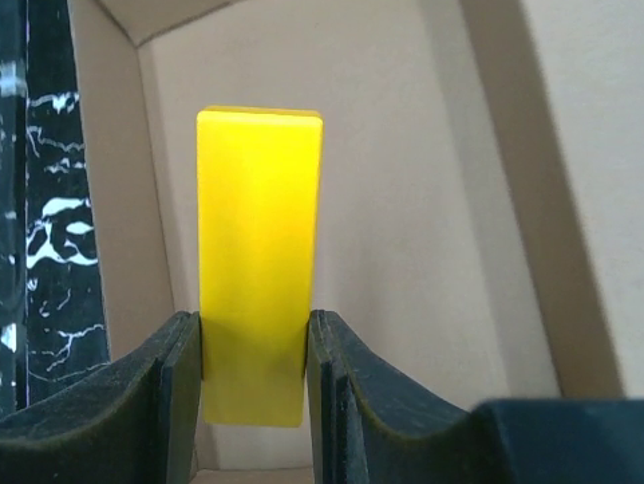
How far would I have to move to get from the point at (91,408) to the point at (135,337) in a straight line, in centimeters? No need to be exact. Approx. 16 cm.
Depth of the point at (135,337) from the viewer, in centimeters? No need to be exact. Approx. 23 cm.
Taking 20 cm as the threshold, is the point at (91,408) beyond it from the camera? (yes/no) No.
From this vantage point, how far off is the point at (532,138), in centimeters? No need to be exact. Approx. 22 cm.
